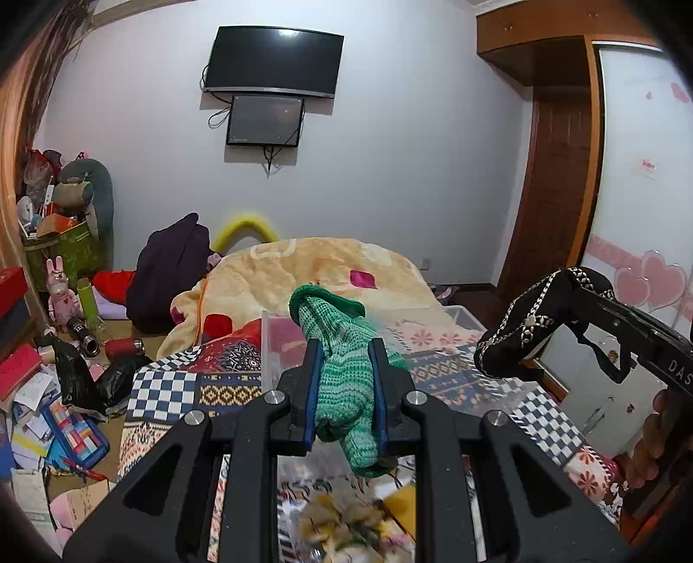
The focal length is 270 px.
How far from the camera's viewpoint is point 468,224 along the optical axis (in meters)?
1.98

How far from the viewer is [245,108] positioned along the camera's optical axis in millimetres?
1122

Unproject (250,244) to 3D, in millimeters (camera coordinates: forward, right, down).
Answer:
(1519, -584, -212)

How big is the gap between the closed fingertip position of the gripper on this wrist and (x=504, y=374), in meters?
0.11

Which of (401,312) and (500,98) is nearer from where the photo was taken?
(401,312)

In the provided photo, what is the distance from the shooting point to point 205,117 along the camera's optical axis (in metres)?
1.12

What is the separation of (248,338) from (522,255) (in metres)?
2.33

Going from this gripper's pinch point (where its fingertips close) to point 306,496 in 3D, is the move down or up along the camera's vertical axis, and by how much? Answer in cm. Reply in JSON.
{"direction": "down", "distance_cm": 14.6}

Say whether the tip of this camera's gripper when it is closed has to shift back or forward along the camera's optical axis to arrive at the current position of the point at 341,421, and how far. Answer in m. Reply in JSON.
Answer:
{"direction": "back", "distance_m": 0.044}

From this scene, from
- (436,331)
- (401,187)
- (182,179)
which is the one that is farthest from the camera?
(401,187)

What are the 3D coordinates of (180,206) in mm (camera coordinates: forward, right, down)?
(1293, -970, -425)

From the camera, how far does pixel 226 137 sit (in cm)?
117.1

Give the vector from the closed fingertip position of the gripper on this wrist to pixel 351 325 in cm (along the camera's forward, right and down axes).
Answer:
(1.1, 0.2, -1.0)

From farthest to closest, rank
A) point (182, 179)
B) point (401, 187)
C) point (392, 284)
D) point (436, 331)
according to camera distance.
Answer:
point (401, 187) > point (182, 179) > point (392, 284) > point (436, 331)

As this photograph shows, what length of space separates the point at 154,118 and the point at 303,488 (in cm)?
173.7

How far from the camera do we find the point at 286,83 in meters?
1.12

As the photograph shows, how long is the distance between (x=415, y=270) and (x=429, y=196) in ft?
3.37

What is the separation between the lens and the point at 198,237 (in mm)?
813

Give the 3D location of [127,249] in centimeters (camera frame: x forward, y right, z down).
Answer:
(124.9, -139.1, -19.0)

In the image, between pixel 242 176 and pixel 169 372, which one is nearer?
pixel 169 372

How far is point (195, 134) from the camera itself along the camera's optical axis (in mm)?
1148

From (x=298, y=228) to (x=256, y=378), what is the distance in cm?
139.2

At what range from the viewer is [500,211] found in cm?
203.5

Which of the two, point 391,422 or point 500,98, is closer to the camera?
point 391,422

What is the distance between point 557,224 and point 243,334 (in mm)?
2220

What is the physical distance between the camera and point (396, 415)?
74mm

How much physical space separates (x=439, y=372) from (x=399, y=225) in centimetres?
157.0
